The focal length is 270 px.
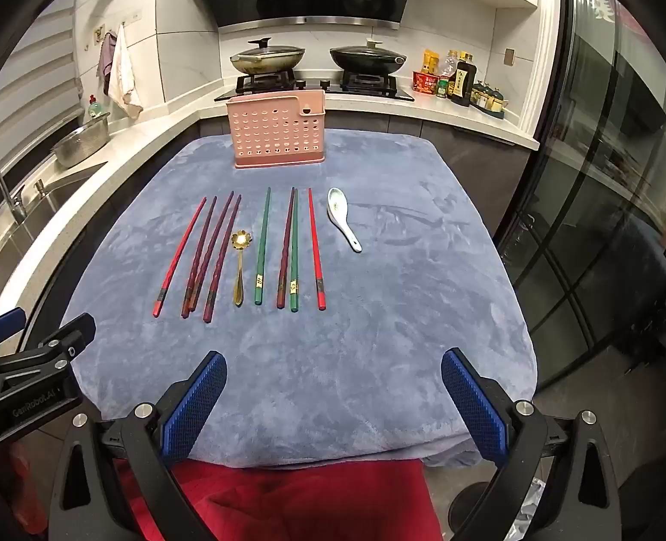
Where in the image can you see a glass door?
[612,206]

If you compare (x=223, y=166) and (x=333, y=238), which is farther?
(x=223, y=166)

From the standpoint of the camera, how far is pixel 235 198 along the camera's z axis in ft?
1.396

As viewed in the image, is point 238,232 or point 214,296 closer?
point 214,296

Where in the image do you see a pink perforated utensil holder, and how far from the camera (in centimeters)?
[276,131], 44.6 centimeters

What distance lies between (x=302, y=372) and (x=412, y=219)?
0.930 ft

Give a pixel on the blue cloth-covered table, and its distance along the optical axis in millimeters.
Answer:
(376, 335), 268 millimeters

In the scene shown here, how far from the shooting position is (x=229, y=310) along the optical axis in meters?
0.284

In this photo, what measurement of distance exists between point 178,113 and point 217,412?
0.995 metres

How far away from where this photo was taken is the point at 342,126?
821 millimetres

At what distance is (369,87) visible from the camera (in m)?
0.881

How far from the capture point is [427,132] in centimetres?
81.9

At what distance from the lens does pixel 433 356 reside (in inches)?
9.85

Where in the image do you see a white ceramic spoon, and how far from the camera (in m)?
(341, 220), 0.377 m

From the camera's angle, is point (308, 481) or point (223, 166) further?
point (223, 166)

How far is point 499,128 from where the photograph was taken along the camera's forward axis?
2.452 ft

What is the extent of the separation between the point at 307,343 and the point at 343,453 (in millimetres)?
115

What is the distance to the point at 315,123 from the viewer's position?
1.473 feet

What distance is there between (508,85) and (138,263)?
60.26 inches

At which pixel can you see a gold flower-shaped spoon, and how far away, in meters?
[240,266], 0.327 meters

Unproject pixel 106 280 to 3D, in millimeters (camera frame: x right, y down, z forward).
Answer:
(-353, 12, 303)

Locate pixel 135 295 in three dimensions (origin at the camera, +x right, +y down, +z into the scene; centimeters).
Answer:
(-27.1, 3.2, 28.9)
